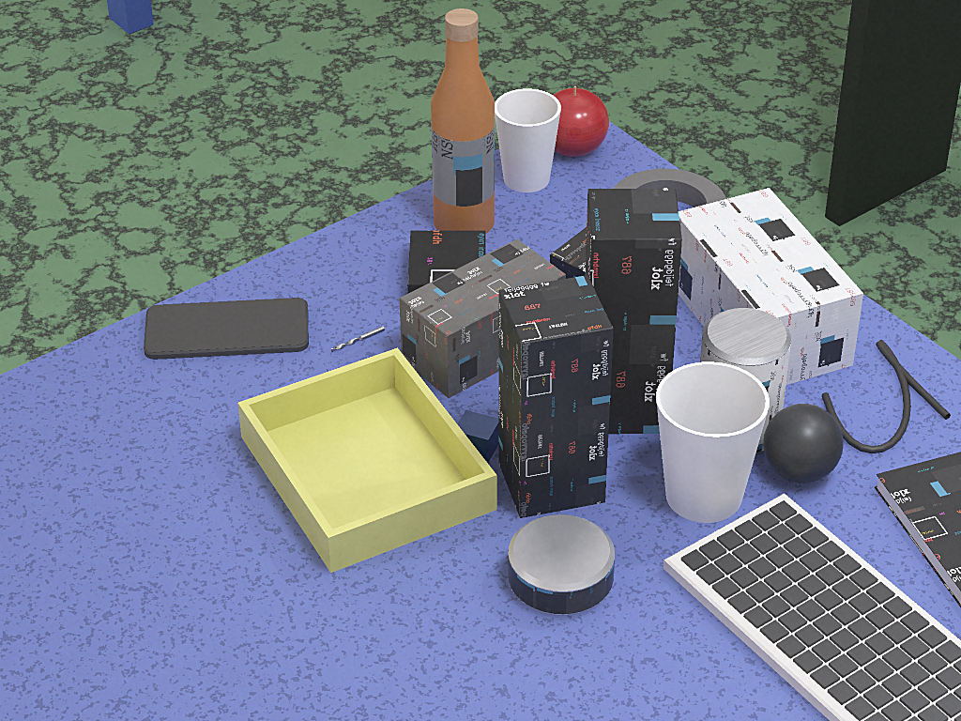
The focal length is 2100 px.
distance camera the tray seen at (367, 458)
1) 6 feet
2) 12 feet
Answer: 1
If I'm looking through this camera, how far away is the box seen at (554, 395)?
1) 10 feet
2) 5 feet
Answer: 2
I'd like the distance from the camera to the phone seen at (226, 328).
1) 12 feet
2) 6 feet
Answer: 2
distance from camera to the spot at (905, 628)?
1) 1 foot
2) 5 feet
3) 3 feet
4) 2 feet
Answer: 2
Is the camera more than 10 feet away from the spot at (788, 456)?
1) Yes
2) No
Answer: 2
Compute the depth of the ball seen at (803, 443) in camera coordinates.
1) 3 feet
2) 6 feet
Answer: 2
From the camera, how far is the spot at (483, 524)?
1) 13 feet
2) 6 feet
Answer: 2
